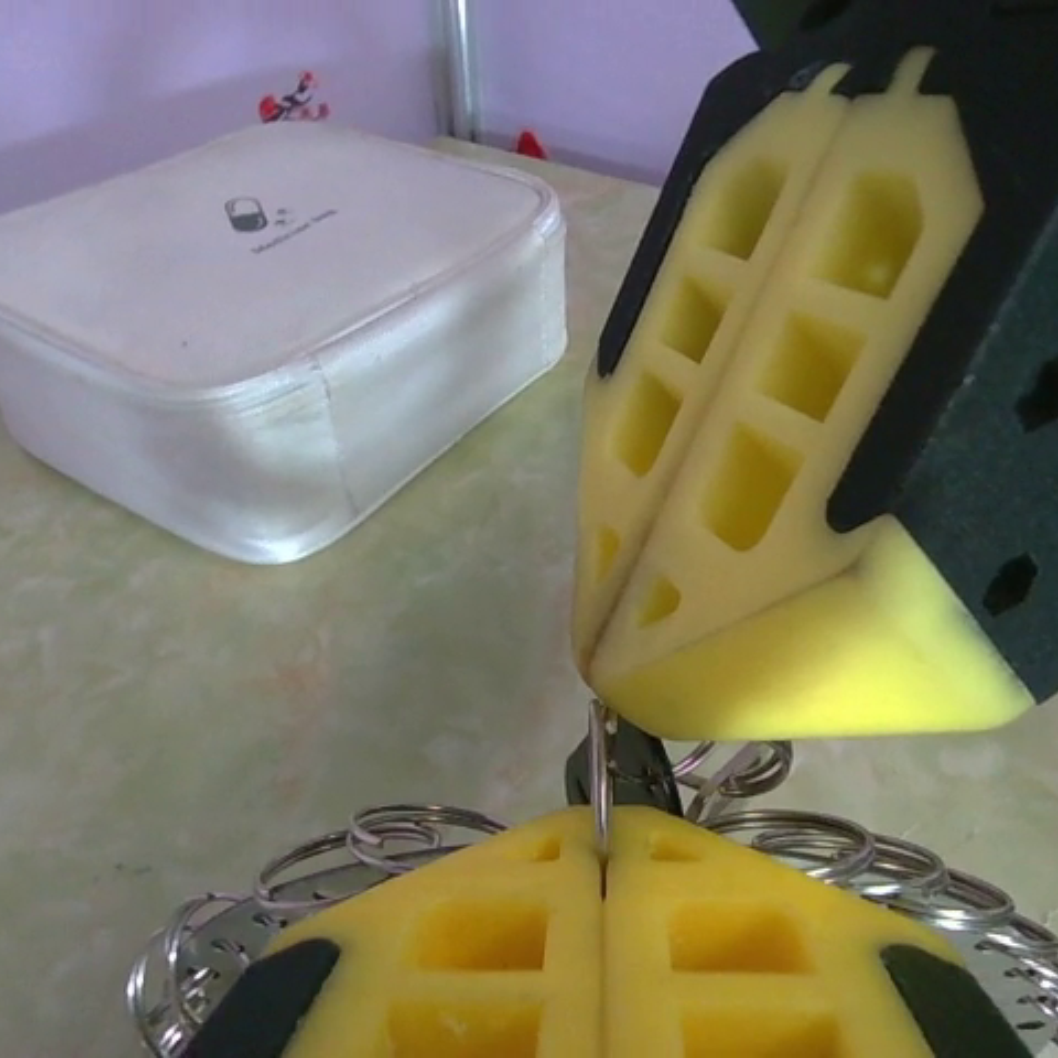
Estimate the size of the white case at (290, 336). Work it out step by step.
True size ≈ 29.1 cm
Edges: (14, 434), (563, 241)
Size in the image = √((563 - 14)² + (434 - 241)²) = 582 px
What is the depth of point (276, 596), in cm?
37.0
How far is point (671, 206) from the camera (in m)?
0.098
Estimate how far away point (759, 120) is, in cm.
8.9
